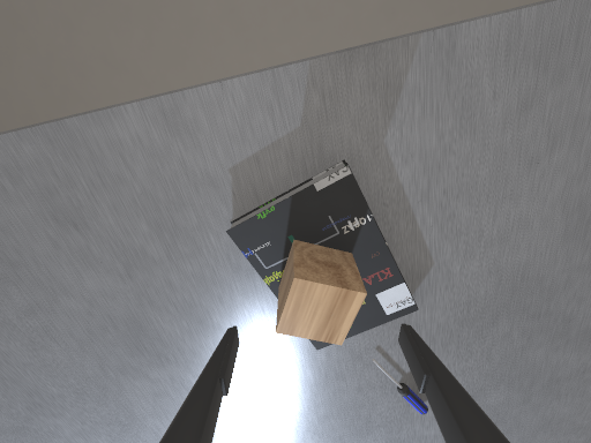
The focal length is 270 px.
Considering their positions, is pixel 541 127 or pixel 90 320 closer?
pixel 541 127

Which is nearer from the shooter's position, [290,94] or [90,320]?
[290,94]

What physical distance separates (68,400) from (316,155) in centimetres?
48.6

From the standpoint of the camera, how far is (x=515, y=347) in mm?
345

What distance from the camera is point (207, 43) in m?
0.711

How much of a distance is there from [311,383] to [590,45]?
1.456ft

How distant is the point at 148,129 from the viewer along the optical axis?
8.94 inches

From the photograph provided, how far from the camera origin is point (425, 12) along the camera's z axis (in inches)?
27.03

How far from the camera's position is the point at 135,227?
266 millimetres

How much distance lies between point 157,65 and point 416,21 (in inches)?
27.35

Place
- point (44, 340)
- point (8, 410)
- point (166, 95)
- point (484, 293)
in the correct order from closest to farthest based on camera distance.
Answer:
1. point (166, 95)
2. point (484, 293)
3. point (44, 340)
4. point (8, 410)

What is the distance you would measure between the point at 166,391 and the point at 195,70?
2.466 feet

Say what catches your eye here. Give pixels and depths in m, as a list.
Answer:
- block (319, 293): 0.204 m
- book (329, 226): 0.245 m
- screwdriver (406, 392): 0.359 m

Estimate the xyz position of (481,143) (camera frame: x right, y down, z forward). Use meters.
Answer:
(0.163, -0.068, 0.235)

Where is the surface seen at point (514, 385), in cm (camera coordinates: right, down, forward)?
(30.8, 23.1, 37.7)

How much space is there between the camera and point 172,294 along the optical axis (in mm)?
302

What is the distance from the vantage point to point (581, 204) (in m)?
0.260

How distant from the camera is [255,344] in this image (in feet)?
1.107
